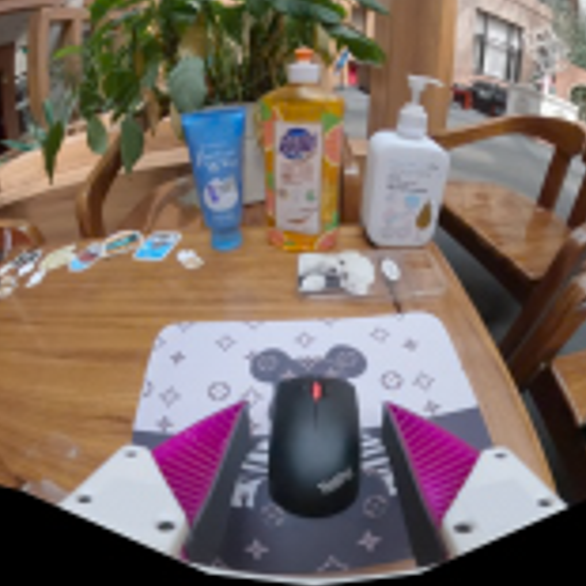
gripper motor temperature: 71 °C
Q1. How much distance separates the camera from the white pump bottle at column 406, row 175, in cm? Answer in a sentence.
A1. It's about 32 centimeters away.

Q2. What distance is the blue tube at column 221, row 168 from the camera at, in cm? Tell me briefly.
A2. Around 32 centimeters.

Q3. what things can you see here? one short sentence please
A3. a computer mouse on a mouse pad, a blue tube, two bottles, some stickers, a leafy plant and wooden chairs around a table.

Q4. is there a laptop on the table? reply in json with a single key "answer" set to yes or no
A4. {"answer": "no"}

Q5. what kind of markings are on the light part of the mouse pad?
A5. small repeating flower and star-like symbols

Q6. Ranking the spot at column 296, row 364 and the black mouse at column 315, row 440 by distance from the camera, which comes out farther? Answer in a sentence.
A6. The spot at column 296, row 364 lies farther out.

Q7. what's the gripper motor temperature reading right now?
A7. 71 °C

